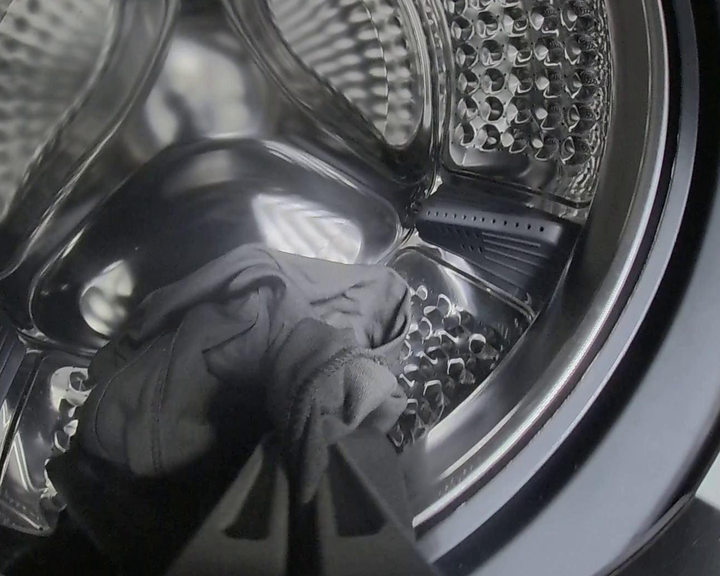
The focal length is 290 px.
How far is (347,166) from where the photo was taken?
25.1 centimetres

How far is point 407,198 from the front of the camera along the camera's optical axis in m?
0.318

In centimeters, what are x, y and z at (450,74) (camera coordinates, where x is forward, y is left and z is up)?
(25.4, -10.5, 21.8)

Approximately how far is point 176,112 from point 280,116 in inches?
2.99

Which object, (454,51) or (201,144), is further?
(454,51)

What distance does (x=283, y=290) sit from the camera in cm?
12.9

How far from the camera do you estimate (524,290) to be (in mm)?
226

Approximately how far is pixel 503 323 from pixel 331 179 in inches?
7.67

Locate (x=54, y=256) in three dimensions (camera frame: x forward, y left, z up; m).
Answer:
(0.136, 0.227, 0.022)

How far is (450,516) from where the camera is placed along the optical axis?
90 mm

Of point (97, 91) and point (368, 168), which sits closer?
point (97, 91)

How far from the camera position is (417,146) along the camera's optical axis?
0.982 feet

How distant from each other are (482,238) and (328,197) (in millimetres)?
142

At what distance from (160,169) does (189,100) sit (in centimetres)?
5.3

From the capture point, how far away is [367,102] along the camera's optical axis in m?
0.242

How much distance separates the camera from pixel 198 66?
0.433 feet
